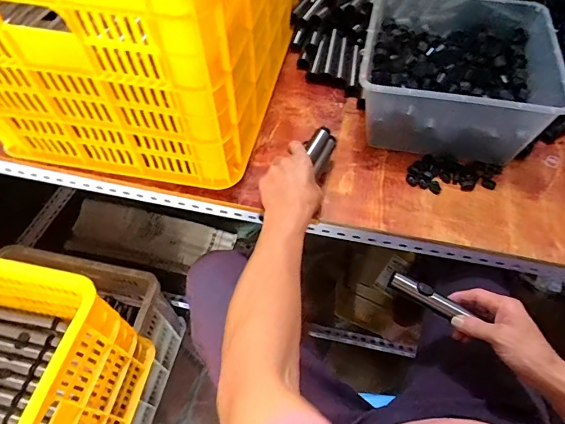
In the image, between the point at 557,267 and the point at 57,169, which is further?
the point at 57,169

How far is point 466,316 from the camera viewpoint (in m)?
0.483

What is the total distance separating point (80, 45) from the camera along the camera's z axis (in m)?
0.459

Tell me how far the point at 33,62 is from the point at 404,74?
21.81 inches

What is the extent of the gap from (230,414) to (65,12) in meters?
0.430

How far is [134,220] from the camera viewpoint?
129.3 cm

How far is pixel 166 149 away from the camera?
59.0 centimetres

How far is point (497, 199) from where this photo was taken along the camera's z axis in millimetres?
598

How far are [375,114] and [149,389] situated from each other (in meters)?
0.868

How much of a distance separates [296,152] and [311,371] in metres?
0.321

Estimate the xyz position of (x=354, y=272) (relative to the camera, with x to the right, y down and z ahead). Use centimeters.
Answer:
(21.1, 17.7, 113.1)

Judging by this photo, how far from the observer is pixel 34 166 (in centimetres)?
68.0

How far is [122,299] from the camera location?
3.467 ft

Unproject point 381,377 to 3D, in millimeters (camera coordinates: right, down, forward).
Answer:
(275, 460, 1058)

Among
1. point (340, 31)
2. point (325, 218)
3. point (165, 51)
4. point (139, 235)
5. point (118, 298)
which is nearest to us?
point (165, 51)

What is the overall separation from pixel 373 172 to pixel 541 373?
36.4 centimetres

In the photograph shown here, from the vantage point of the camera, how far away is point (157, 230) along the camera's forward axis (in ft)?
4.181

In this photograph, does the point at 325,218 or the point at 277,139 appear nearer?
the point at 325,218

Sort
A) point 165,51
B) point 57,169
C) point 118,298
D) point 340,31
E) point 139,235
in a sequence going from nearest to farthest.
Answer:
1. point 165,51
2. point 57,169
3. point 340,31
4. point 118,298
5. point 139,235

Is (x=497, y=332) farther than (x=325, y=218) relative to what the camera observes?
No

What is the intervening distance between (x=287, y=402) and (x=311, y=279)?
0.859 m

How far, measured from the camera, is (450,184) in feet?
2.032

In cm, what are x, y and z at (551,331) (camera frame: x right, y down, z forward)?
(72.8, 32.4, 101.0)
